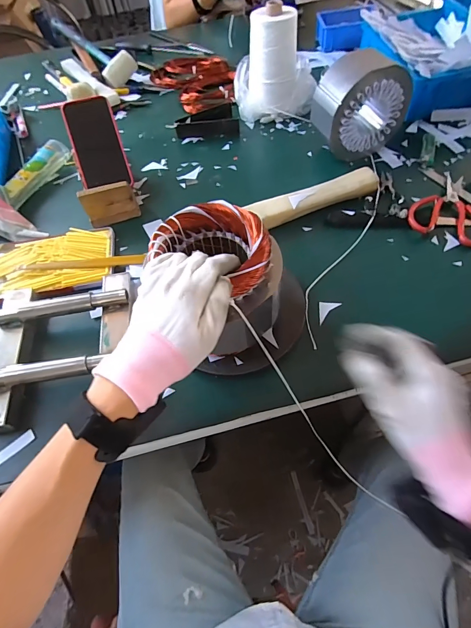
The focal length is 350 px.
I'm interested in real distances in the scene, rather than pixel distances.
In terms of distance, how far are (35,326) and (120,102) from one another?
1.873ft

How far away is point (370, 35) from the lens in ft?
2.343

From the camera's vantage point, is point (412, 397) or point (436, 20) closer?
point (412, 397)

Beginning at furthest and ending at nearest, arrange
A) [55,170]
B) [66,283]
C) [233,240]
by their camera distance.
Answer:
[55,170] → [66,283] → [233,240]

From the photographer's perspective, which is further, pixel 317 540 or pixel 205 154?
pixel 317 540

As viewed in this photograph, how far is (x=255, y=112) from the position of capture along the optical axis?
2.338ft

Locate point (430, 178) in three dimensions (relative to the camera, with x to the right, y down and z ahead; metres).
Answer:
(0.330, -0.230, 0.587)

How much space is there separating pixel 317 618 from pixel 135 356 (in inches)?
18.09

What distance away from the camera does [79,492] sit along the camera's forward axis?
10.37 inches

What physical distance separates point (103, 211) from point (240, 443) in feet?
2.549

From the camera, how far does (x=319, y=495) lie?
3.220ft

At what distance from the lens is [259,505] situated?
0.980 m

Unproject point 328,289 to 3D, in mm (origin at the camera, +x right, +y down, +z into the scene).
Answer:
(131, -34, 485)

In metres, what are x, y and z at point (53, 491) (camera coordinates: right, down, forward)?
(-0.128, 0.125, 0.243)

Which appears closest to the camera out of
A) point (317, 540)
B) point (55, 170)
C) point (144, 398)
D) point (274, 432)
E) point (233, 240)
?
point (144, 398)

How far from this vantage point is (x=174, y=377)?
0.282 m

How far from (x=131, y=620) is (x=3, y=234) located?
600 mm

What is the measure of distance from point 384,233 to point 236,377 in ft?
1.046

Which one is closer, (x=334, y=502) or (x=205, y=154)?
(x=205, y=154)

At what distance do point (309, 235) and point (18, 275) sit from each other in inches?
17.61

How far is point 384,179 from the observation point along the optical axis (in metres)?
0.589

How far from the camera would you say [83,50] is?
845mm

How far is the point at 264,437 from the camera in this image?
3.471 ft
